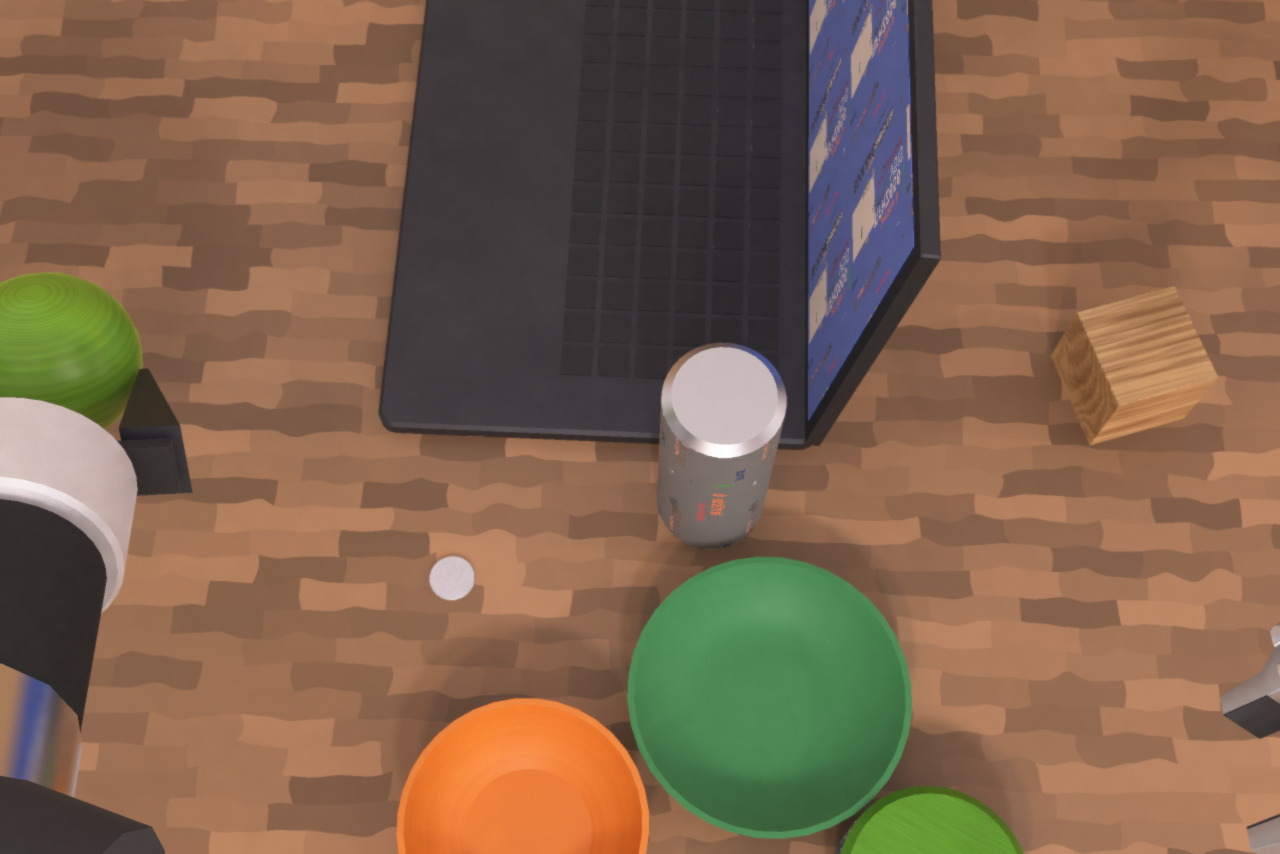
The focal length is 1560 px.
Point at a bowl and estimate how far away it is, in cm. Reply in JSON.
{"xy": [769, 697], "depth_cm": 73.8}
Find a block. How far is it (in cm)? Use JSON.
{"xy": [1133, 365], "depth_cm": 75.2}
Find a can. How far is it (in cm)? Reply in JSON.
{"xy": [718, 443], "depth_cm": 64.7}
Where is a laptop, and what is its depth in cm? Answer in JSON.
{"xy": [656, 207], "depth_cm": 82.8}
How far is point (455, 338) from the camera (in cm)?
80.0
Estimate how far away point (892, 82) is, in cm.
66.3
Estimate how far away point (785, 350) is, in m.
0.798
